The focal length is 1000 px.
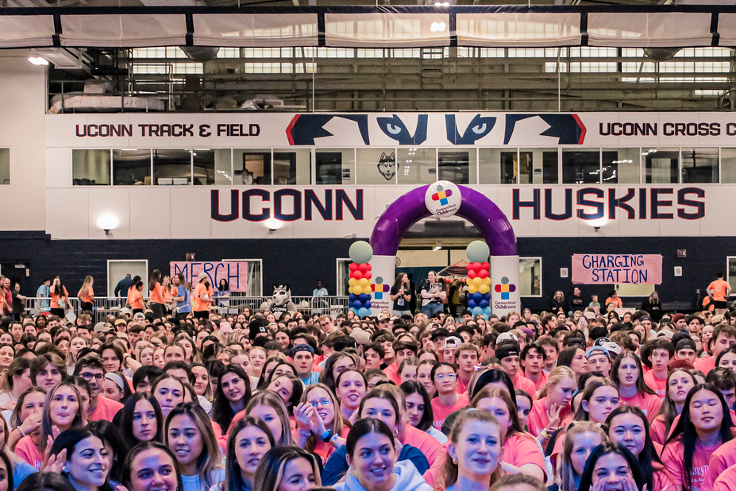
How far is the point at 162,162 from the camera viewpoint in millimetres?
29982

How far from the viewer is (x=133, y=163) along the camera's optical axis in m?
29.9

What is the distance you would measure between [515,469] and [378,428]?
2.50ft

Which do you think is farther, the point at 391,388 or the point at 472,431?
the point at 391,388

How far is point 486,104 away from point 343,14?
13873 millimetres

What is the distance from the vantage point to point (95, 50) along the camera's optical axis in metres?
31.6

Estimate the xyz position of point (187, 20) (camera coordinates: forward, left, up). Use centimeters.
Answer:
(1782, 306, 384)

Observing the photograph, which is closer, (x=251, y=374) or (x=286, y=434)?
(x=286, y=434)

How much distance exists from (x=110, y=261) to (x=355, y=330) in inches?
668

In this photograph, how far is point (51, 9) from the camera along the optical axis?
17.9 meters

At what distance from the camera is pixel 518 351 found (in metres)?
9.78

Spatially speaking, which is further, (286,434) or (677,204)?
(677,204)

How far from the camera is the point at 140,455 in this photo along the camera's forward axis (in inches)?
197

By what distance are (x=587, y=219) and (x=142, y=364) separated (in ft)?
67.2

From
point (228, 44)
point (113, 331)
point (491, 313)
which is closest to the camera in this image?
point (113, 331)

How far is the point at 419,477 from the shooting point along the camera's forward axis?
5.46 meters

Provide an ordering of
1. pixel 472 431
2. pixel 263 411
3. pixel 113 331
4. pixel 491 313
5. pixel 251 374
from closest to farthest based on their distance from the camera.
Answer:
pixel 472 431, pixel 263 411, pixel 251 374, pixel 113 331, pixel 491 313

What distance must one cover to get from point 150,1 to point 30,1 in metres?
3.11

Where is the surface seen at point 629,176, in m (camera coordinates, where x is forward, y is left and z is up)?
(29.10, -7.68, 2.03)

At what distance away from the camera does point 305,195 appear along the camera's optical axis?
29.7 m

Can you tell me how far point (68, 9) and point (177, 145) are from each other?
39.5 feet

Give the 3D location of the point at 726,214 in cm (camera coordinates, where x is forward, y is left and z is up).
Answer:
(2862, -1047, 94)

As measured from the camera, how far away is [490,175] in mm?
29438
